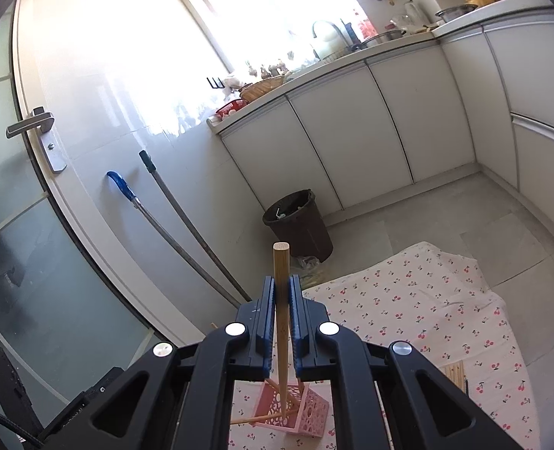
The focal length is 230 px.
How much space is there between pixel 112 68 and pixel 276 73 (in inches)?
45.02

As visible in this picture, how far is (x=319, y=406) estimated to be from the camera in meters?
0.275

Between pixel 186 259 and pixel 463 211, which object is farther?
pixel 463 211

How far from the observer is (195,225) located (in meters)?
0.816

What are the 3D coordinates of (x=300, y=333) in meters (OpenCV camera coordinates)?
(0.008, 0.038, 0.075)

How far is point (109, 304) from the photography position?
364 millimetres

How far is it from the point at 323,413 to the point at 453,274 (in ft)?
1.158

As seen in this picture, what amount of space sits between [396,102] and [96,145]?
1168mm

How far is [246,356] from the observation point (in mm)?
66

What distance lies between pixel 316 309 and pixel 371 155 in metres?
1.088

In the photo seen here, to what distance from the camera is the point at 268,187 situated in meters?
1.234

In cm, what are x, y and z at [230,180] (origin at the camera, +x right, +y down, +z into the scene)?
(-22.8, -21.6, 111.8)

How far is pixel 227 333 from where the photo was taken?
0.074 meters

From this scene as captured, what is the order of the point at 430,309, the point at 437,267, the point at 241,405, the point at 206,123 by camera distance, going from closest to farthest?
the point at 430,309 → the point at 241,405 → the point at 437,267 → the point at 206,123

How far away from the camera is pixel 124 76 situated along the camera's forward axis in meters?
0.634

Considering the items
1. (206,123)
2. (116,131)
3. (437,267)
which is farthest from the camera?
(206,123)

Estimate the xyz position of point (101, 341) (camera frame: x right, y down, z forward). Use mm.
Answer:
(-336, 220, 311)

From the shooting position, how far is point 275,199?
49.73 inches

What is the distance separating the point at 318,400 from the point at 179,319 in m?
0.367

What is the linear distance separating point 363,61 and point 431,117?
409 mm

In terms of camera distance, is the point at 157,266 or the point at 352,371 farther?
the point at 157,266

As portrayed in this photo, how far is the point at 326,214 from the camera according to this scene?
1249mm

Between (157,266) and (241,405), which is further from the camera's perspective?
(157,266)
